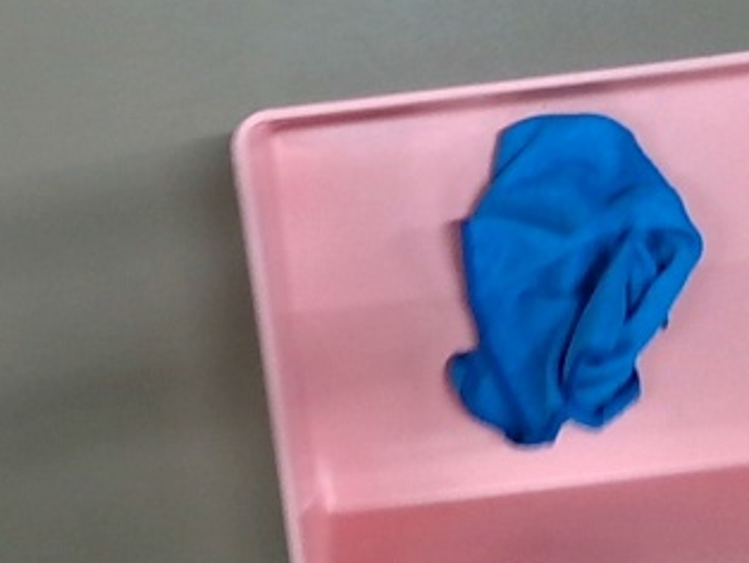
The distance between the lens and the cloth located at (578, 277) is 45.3 centimeters.
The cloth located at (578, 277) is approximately 10.9 centimeters in width.
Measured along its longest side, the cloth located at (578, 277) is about 16.5 centimeters.
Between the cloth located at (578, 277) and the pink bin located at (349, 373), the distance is 13.1 centimeters.
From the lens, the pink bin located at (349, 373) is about 50.1 centimeters away.
